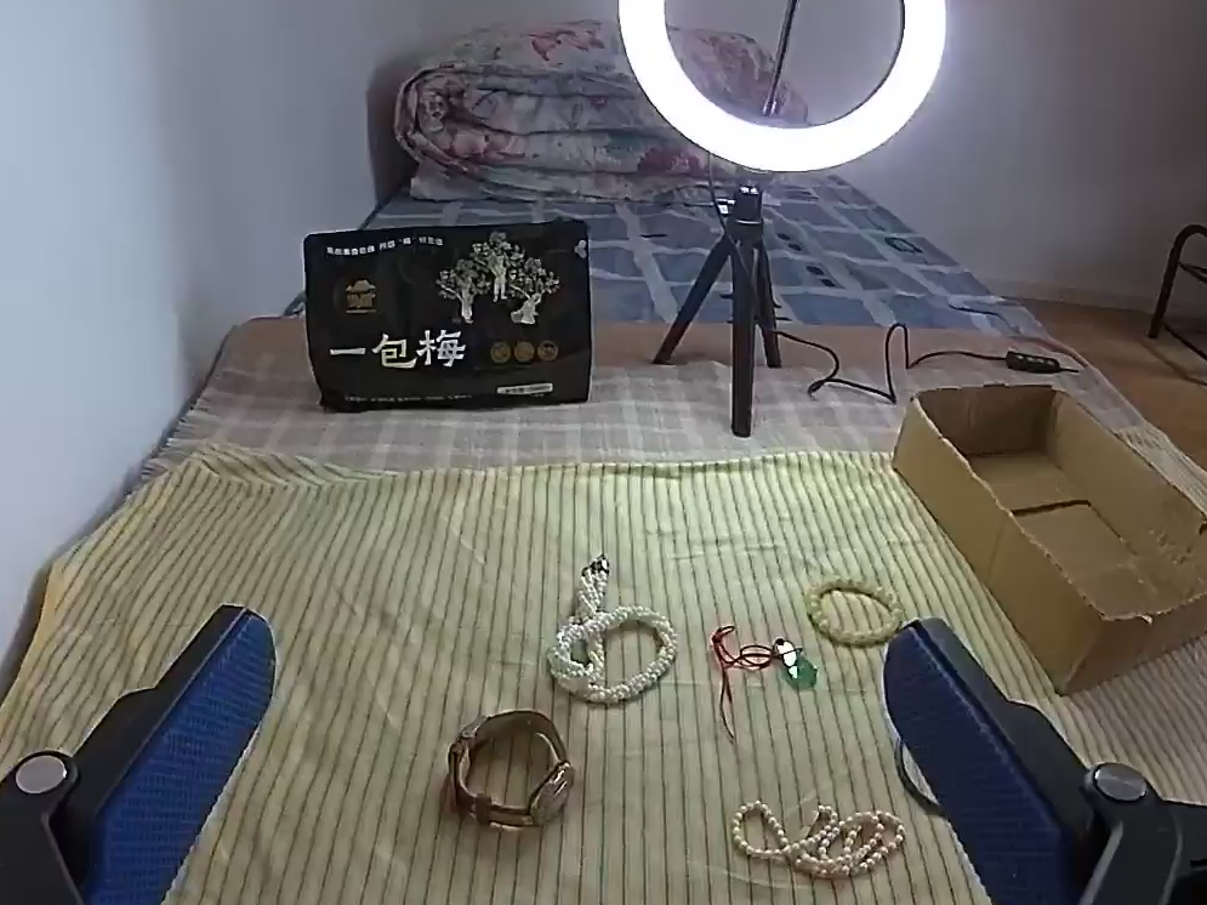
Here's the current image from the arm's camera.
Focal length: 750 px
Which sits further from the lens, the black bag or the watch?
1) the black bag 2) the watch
1
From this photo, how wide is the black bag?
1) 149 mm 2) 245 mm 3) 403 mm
1
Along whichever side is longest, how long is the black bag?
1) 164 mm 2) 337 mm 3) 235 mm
3
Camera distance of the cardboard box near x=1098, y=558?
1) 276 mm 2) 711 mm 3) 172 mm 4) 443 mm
4
